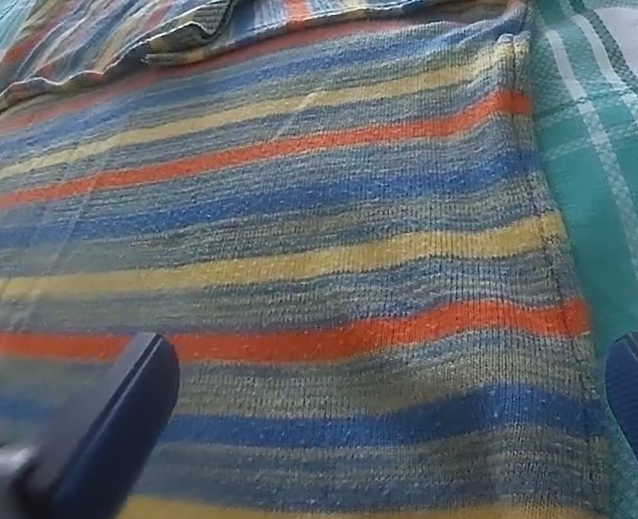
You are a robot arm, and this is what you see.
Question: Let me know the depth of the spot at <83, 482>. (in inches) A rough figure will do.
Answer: 3 inches

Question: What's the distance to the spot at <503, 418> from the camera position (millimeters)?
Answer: 117 millimeters

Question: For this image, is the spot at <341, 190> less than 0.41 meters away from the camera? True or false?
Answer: true

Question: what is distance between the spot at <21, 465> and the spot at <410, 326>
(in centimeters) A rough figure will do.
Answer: 10 centimeters

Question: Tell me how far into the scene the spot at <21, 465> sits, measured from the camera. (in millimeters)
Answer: 72 millimeters

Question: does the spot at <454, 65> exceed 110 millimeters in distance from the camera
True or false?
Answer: true

